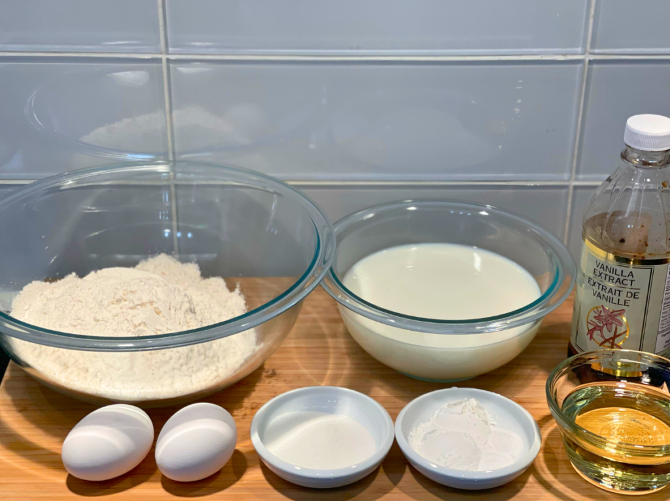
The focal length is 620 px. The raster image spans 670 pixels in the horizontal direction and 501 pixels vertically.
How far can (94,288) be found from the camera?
29.0 inches

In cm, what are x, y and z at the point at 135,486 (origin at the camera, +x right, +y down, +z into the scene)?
(-19, 23, 60)

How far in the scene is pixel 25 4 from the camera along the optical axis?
2.57ft

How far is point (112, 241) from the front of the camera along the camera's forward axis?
0.89 metres

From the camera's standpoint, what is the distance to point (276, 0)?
0.79m

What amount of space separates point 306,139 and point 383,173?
4.8 inches

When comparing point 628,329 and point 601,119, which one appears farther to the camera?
point 601,119

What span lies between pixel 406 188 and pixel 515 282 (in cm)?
21

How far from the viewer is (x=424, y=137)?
0.87m

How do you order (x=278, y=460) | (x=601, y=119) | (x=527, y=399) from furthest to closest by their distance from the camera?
1. (x=601, y=119)
2. (x=527, y=399)
3. (x=278, y=460)

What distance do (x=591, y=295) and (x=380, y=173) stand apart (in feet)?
1.11

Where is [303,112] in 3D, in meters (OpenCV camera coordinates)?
(-0.04, -0.19, 0.85)

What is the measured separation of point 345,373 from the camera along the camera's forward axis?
0.77m

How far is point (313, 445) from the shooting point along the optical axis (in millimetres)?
637

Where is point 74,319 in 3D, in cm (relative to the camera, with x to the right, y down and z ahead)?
(-29, 8, 69)

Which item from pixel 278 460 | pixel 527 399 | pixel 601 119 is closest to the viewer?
pixel 278 460

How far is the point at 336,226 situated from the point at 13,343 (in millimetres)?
409

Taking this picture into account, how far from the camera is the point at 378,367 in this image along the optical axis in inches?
30.5

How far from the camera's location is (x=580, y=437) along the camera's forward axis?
586 mm

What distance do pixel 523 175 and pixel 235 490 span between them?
0.58 metres

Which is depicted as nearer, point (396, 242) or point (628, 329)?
point (628, 329)

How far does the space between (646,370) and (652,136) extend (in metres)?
0.25

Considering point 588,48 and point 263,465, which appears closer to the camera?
point 263,465
